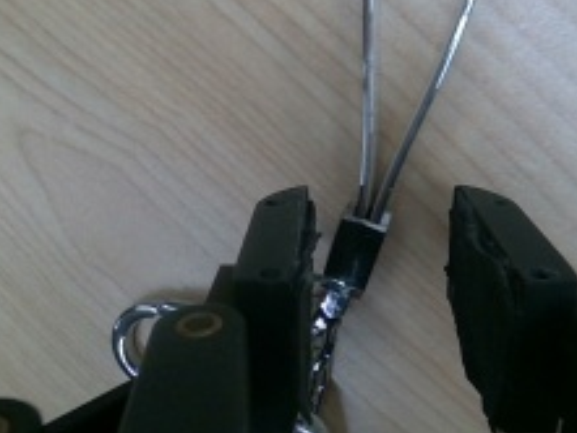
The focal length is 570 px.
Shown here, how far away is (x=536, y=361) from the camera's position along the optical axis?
2.85 inches

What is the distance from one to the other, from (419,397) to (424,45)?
7.5 centimetres

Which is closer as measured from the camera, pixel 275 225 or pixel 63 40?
pixel 275 225

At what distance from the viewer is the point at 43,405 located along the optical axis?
0.475 ft

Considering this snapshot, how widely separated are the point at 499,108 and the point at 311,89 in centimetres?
3.8

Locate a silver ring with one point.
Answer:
[134, 327]

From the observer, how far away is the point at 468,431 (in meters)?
0.123

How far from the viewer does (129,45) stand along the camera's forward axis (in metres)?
0.121

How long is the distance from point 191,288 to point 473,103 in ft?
0.238

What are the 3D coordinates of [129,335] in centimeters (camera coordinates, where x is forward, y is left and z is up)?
(13.4, 3.6, -2.7)

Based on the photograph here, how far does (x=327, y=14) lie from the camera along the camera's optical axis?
0.365 ft

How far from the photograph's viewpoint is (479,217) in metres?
0.084

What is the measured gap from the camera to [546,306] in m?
0.070

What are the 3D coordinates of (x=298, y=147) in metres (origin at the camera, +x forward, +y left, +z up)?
(0.118, -0.002, 0.014)

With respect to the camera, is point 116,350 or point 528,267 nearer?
point 528,267

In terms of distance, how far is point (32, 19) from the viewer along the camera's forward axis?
12.5 cm

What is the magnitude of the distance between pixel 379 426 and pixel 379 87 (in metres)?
0.075
